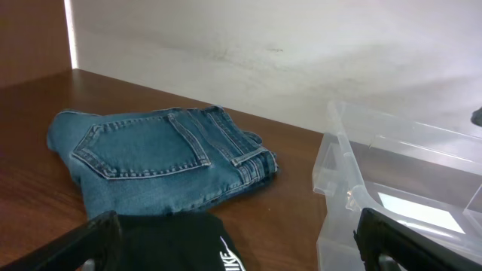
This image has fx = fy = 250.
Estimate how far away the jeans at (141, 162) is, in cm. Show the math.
Physical size ≈ 27.8 cm
Edge pixels: (65, 164), (274, 159)
Size in pixels = √((274 - 65)² + (164 - 159)²) = 209 px
Distance from the camera = focal length × physical size / size in pixels = 250 × 27.8 / 209 = 33.3 cm
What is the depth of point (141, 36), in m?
0.60
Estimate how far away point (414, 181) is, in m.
0.45
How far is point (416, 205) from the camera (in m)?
0.43
